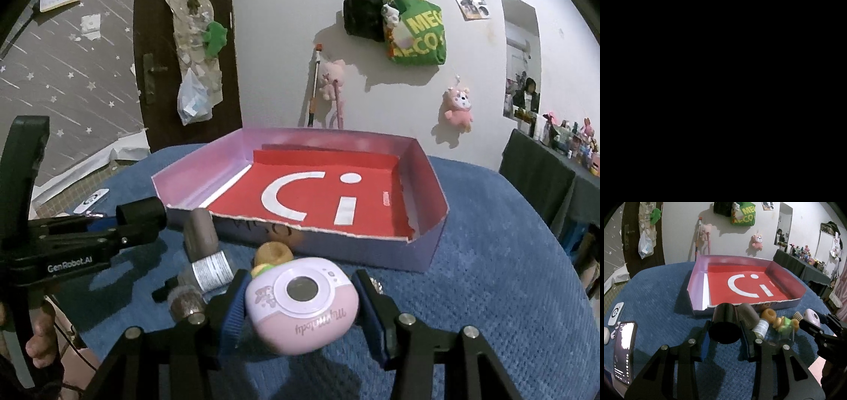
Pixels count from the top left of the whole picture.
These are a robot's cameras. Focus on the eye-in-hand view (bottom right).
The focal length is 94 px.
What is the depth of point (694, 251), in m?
1.209
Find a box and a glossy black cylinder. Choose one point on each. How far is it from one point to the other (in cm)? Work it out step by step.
Box: at (786, 278), depth ≈ 28.6 cm
Glossy black cylinder: at (725, 325), depth ≈ 9.5 cm
Difference across the image ≈ 25.0 cm
Depth difference = 28.6 - 9.5 = 19.1 cm
Total distance = √(difference across the image² + depth difference²) = √(25.0² + 19.1²) = 31.5 cm
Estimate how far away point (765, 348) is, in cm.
6.4
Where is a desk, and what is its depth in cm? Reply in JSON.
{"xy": [657, 293], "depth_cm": 23.7}
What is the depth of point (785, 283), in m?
0.292
